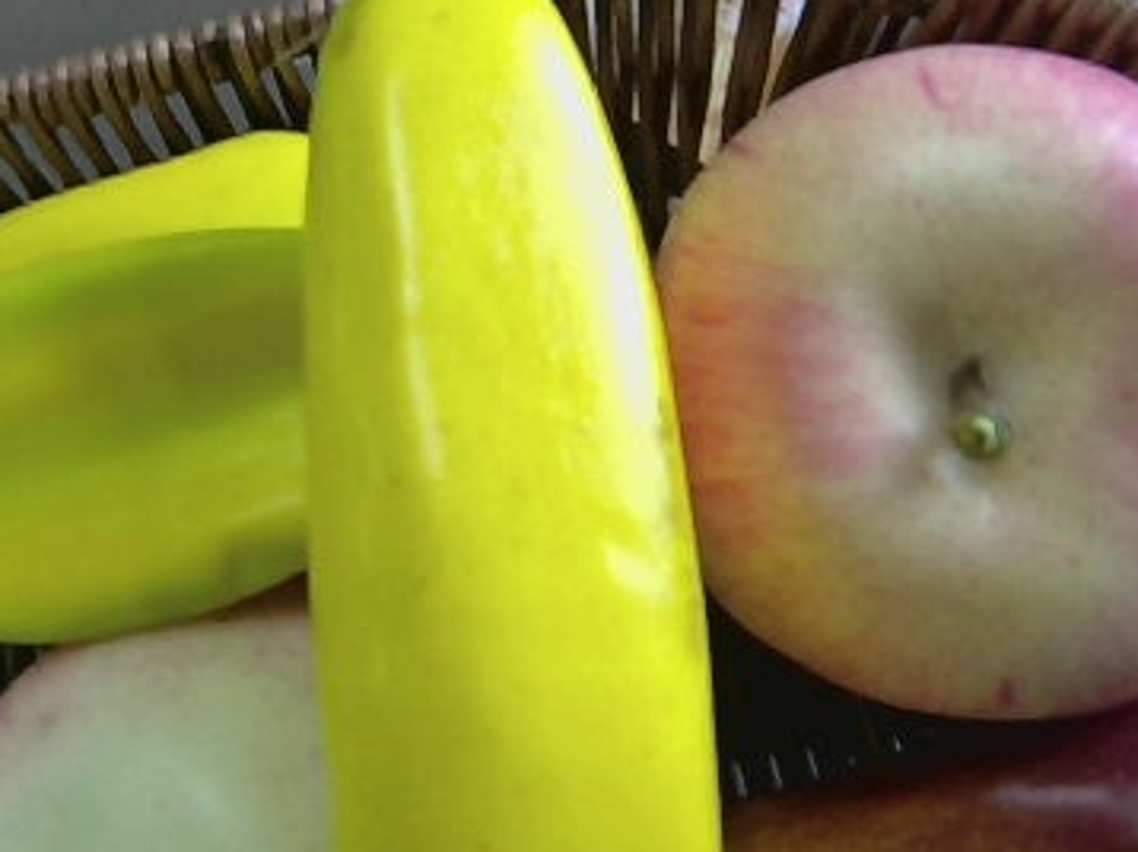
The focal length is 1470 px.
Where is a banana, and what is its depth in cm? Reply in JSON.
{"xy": [503, 554], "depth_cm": 11.9}
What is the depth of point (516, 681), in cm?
11.8
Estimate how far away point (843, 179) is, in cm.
16.9
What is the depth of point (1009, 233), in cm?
16.3
